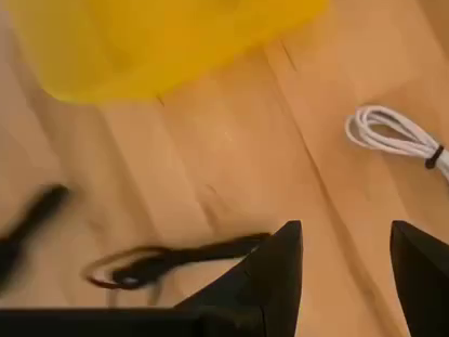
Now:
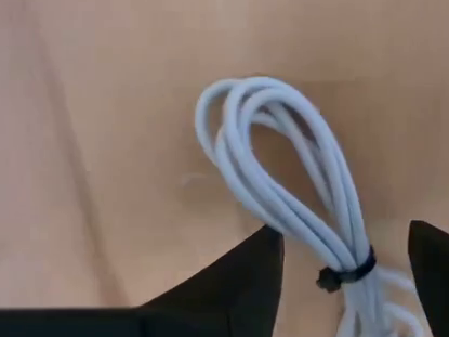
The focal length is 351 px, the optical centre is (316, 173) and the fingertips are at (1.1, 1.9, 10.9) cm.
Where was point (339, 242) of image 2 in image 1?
[423, 146]
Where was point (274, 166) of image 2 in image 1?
[384, 133]
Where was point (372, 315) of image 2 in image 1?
out of view
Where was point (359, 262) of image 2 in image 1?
[436, 149]
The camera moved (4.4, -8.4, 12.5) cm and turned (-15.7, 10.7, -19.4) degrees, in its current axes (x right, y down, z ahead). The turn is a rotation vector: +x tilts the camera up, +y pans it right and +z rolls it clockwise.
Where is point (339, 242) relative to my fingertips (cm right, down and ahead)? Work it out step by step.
Same point in image 1: (423, 146)
Lens distortion: small
Without the rotation = (423, 146) rotated by (15.7, -10.7, 19.4) degrees = (378, 77)
Shift in y = 77 − 242 = -165 px
Pixels from centre = 77 − 173 = -96 px
Depth = (focal length × move down − pixels from centre × move ahead) / shift = (351 × (-8.4) − (-96) × 12.5) / (-165) = (-2948.4 − (-1200)) / (-165) = -1748.4 / (-165) = 10.6 cm
Right of the camera = (x − centre x) × depth / focal length = (339 − 316) × 10.6 / 351 = 0.7 cm
Down from the camera = (y − centre y) × depth / focal length = (242 − 173) × 10.6 / 351 = 2.1 cm
From the fingertips = (right, down, depth) − fingertips = (0.7, 2.1, 10.6) − (1.1, 1.9, 10.9) = (-0.4, 0.2, -0.3) cm
Between the fingers? yes
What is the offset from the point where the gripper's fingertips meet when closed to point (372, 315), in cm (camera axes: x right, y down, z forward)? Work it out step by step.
Same point in image 1: out of view, so can't triangulate
Estimated depth ≈ 11.3 cm
Right of the camera = (x − centre x) × depth / focal length = (372 − 316) × 11.3 / 351 = 1.8 cm
Down from the camera = (y − centre y) × depth / focal length = (315 − 173) × 11.3 / 351 = 4.6 cm
From the fingertips = (right, down, depth) − fingertips = (1.8, 4.6, 11.3) − (1.1, 1.9, 10.9) = (0.7, 2.7, 0.4) cm
Between the fingers? no
